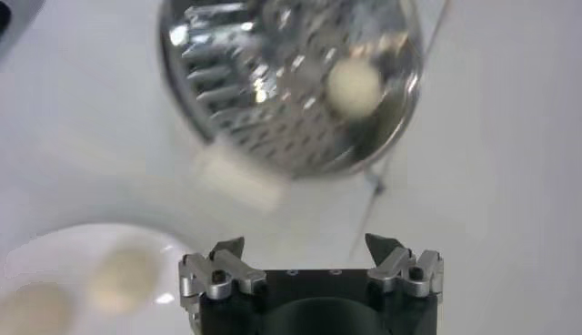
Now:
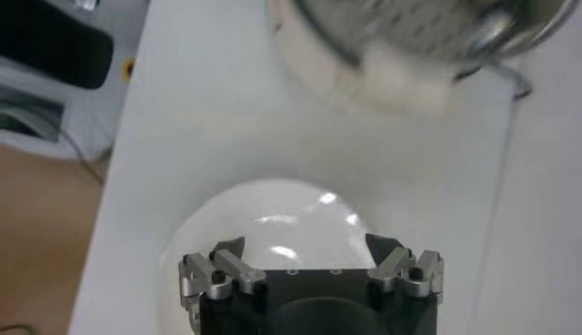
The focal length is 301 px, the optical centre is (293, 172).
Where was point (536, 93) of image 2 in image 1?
[391, 189]
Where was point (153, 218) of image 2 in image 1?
out of view
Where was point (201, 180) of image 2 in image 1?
[43, 209]
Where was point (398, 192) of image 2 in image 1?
[255, 254]
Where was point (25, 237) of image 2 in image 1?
out of view
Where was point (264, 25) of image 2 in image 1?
[159, 71]
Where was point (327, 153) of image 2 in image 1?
[193, 206]
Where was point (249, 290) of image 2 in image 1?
on the gripper
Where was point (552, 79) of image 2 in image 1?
[404, 181]
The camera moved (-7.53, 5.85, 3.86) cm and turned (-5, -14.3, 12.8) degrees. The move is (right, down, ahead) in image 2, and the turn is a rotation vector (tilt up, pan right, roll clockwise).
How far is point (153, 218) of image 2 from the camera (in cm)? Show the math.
In image 1: out of view, so can't triangulate
Depth by eye ~ 39.7 cm
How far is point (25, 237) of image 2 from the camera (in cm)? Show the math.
In image 1: out of view, so can't triangulate
Depth by eye ~ 107.1 cm
